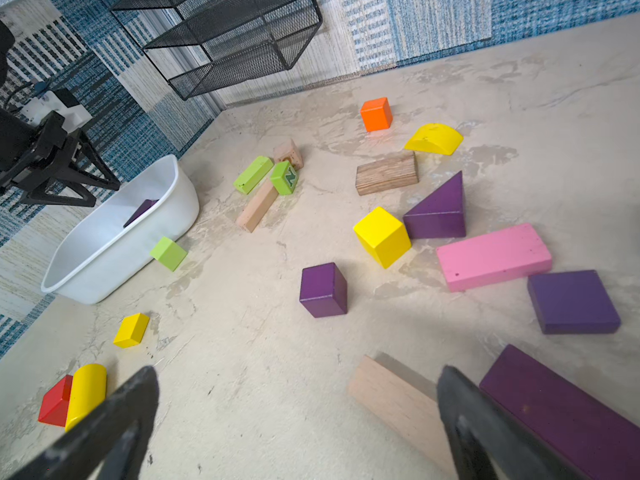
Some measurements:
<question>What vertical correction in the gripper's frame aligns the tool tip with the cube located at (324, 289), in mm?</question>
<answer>down 51 millimetres</answer>
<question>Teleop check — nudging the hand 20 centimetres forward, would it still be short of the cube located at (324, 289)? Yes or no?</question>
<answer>no</answer>
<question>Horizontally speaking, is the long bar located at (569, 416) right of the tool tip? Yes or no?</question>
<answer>yes</answer>
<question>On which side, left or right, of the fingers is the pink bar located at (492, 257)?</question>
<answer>right</answer>
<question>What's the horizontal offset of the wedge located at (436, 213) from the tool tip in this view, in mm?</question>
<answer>right 102 millimetres</answer>
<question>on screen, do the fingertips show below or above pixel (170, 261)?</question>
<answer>below</answer>
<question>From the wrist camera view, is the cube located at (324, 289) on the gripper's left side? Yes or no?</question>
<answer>no</answer>
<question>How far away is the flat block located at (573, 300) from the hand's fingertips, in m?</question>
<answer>roughly 0.162 metres</answer>
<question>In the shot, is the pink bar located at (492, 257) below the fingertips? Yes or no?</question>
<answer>no</answer>
